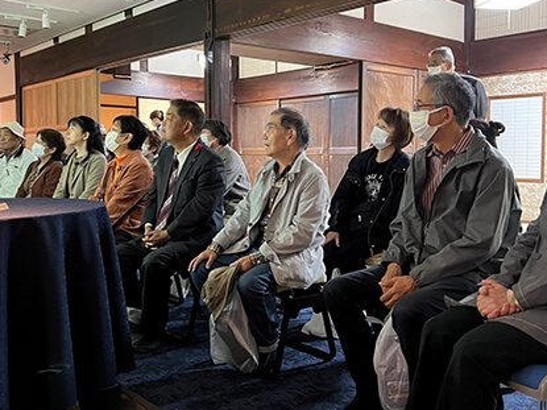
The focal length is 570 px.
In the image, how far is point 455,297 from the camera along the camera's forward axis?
1.97 metres

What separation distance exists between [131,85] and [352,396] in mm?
6539

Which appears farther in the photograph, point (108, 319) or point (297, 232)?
point (297, 232)

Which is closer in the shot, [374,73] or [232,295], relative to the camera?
[232,295]

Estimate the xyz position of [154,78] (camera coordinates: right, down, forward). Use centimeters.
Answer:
(-172, -184, 825)

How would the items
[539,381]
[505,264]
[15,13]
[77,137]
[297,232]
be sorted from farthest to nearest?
[15,13]
[77,137]
[297,232]
[505,264]
[539,381]

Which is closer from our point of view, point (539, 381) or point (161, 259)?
point (539, 381)

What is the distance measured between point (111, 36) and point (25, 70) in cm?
261

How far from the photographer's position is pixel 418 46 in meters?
6.58

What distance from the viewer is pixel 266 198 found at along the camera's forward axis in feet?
9.43

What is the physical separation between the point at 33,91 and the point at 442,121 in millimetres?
7289

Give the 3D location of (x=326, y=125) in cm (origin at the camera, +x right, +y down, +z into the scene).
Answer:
(67, -100, 720)

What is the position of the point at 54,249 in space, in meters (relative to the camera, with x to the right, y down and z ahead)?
(-0.72, 0.15, 1.90)

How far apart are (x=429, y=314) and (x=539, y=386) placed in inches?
18.2

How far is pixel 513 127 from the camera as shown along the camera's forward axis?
697 cm

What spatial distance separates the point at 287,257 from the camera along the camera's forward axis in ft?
8.70

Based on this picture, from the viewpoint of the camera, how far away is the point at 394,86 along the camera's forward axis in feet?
21.4

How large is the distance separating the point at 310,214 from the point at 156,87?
6173 millimetres

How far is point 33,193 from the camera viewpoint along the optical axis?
14.5ft

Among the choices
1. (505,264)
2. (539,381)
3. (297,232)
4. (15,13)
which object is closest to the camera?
(539,381)

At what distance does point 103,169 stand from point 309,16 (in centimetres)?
183

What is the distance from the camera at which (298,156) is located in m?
2.85

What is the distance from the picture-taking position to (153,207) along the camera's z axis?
3443mm
